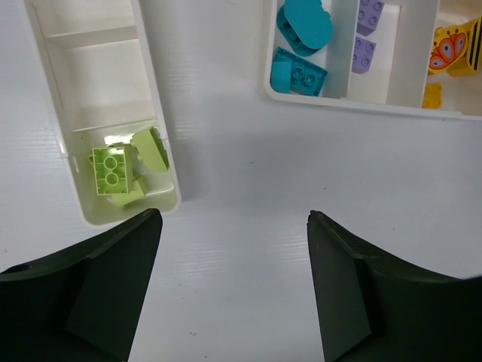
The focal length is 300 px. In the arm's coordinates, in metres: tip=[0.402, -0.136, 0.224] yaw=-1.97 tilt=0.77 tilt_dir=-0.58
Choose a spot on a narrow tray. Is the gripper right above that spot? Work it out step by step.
Narrow tray: at (102, 83)
Where the gripper would land: (206, 174)
Offset right in the image ~ -0.112 m
Offset up in the image ~ 0.100 m
Image right, in the arm's axes = (cos(yaw), sin(yaw)) = (cos(-1.97), sin(-1.97)) = (-0.389, -0.921)
Image up, in the arm's axes = (-sin(yaw), cos(yaw)) = (0.921, -0.389)
Move = offset right * image right + offset up * image up = -0.112 * (-0.389, -0.921) + 0.100 * (0.921, -0.389) = (0.136, 0.064) m
New position = tip + move = (0.402, -0.136) + (0.136, 0.064) = (0.538, -0.072) m
Length of the move = sqrt(0.136**2 + 0.064**2) = 0.150 m
Lined up (within 0.02 m)? 0.150 >= 0.02, so no
